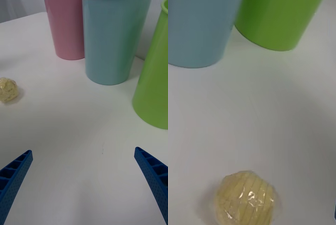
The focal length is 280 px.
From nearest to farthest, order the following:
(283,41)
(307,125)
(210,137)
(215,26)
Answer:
(210,137) → (215,26) → (307,125) → (283,41)

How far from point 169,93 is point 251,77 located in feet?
0.51

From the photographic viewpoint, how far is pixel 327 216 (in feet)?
1.19

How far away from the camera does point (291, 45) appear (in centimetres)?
59.5

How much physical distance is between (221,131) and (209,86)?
0.09 meters

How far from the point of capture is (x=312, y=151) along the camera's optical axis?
0.43 meters

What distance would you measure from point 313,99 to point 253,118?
141 millimetres

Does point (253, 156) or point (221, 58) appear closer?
point (253, 156)

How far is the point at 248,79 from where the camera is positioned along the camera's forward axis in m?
0.50

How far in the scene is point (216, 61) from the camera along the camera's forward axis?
496mm

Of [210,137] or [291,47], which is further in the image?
[291,47]

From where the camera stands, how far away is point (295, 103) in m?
0.50

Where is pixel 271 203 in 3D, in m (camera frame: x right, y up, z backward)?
(0.020, -0.092, -0.281)

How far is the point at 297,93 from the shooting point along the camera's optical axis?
0.52 m

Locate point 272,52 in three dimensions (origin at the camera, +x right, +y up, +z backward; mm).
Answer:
(42, 121, -581)

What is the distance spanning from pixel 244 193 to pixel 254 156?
112 mm

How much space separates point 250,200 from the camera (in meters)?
0.28

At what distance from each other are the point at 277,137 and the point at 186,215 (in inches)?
7.33

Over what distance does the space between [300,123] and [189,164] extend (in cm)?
20.4

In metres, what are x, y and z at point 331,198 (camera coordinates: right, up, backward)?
(0.109, -0.117, -0.383)

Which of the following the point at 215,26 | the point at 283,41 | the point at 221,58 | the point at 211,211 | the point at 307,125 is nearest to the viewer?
the point at 211,211

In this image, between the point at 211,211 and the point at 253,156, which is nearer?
the point at 211,211

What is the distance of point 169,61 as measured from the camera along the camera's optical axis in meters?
0.45
